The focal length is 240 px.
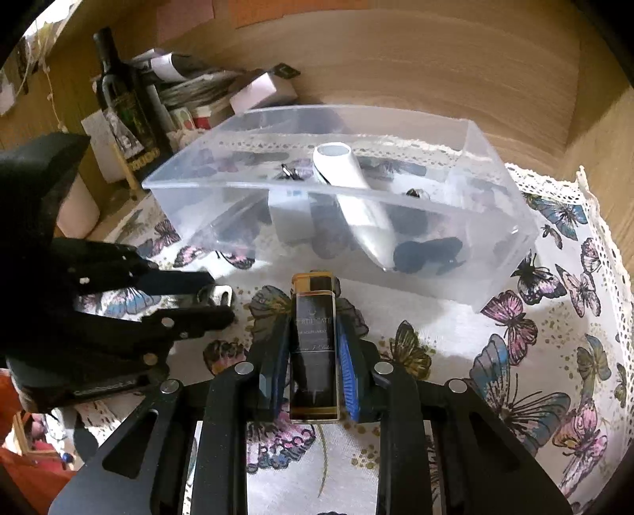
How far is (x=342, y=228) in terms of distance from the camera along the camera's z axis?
4.93 inches

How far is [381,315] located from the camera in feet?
0.469

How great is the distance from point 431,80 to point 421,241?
27.7 centimetres

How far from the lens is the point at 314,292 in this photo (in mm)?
126

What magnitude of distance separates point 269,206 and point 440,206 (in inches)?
3.40

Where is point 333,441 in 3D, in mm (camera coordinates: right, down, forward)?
(12, 90, 100)

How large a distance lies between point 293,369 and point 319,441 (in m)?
0.044

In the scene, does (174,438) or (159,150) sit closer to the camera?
(174,438)

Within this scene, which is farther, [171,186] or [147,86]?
[147,86]

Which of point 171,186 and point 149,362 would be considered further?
point 171,186

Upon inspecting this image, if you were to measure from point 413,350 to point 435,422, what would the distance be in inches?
2.66

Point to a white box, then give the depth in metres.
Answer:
(262,93), 0.256 metres

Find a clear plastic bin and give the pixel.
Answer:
(495, 222)

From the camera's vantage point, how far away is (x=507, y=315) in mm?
126

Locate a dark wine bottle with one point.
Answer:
(127, 103)

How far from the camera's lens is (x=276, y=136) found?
272 millimetres

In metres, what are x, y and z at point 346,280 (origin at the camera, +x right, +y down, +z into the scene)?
(0.024, 0.011, 0.162)

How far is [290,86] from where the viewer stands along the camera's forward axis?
0.947 feet

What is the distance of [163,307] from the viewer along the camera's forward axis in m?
0.166

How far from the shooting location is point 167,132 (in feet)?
0.910
